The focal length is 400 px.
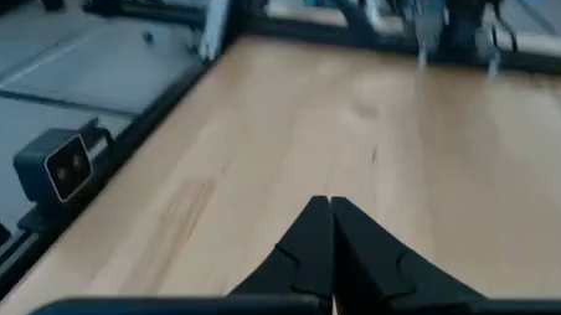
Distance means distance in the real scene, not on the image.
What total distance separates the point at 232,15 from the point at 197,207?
405mm

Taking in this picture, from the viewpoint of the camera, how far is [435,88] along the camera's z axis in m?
0.546

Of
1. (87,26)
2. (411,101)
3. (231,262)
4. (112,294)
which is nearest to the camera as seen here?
(112,294)

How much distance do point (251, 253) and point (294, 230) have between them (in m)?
0.229

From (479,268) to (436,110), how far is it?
243 mm

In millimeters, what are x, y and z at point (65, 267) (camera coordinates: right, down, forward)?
(-151, 77, 289)

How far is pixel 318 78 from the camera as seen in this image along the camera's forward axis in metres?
0.553

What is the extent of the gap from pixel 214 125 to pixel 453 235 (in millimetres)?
264

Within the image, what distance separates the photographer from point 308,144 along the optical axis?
0.423 meters

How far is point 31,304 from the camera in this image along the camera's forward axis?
0.866 ft

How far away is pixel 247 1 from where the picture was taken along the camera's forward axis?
652 mm

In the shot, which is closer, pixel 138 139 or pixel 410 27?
pixel 138 139

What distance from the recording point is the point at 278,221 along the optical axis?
1.091 feet

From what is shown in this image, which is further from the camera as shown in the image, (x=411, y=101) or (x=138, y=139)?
(x=411, y=101)

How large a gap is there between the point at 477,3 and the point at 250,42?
13.72 inches

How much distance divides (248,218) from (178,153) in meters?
0.116

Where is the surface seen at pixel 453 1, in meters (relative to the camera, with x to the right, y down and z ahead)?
(0.258, -0.232, 0.584)

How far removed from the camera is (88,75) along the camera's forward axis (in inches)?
83.79

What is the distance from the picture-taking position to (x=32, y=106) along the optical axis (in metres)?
1.845

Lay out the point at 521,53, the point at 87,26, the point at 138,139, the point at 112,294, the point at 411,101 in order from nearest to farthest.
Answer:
the point at 112,294, the point at 138,139, the point at 411,101, the point at 521,53, the point at 87,26

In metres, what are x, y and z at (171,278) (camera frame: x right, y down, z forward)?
(-0.075, 0.084, 0.284)

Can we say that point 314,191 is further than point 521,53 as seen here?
No

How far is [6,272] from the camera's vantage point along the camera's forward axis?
28.0cm
